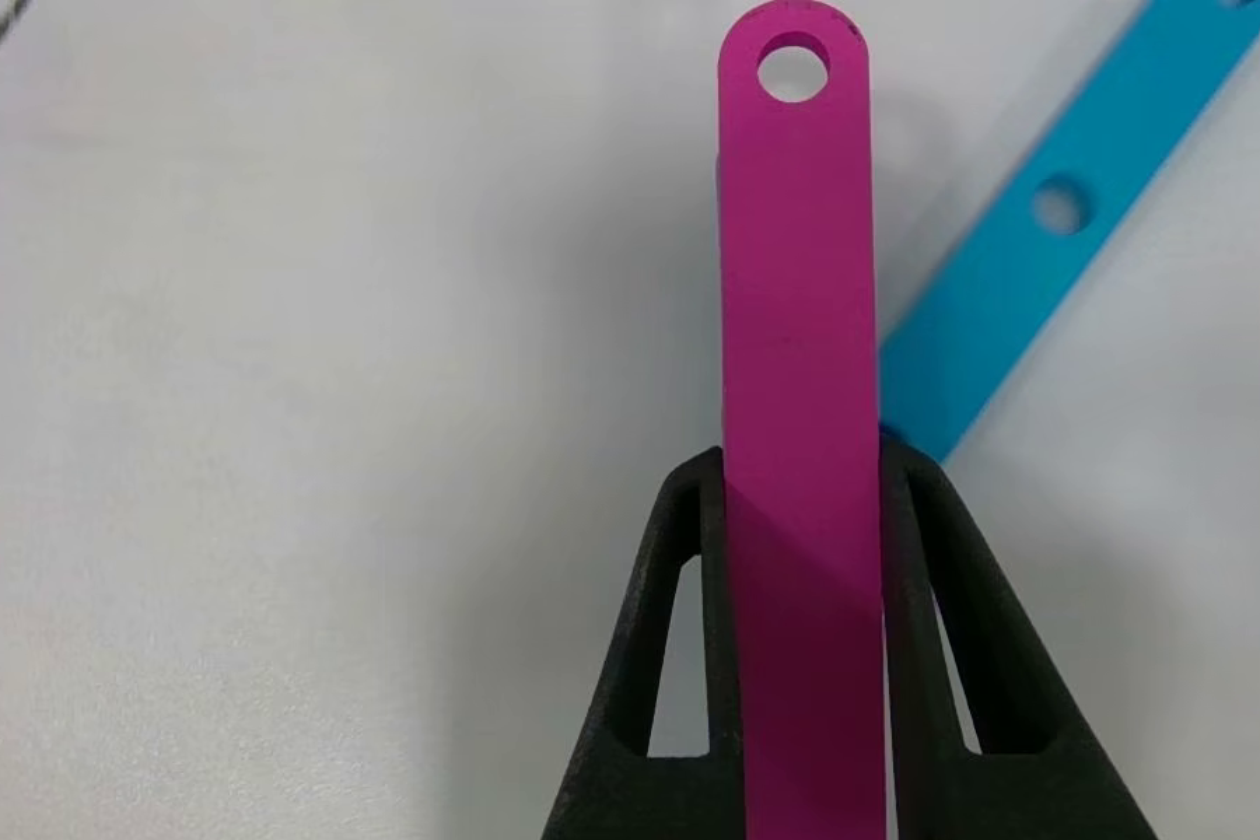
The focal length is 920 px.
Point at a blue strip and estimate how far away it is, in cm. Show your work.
Pixel: (973, 324)
Edge pixels: (1022, 168), (1111, 234)
Apparent span = √((1111 - 1022)² + (234 - 168)²) = 111 px
Real span ≈ 1.8 cm
Distance = focal length · real span / apparent span = 920 · 1.8 / 111 = 14.9 cm
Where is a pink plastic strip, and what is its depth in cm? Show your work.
Pixel: (793, 170)
Edge pixels: (724, 459), (878, 455)
Apparent span = √((878 - 724)² + (459 - 455)²) = 154 px
Real span ≈ 2.0 cm
Distance = focal length · real span / apparent span = 920 · 2.0 / 154 = 11.9 cm
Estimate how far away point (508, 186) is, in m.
0.143
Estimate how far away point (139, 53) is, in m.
0.142
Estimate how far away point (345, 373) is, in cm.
13.7
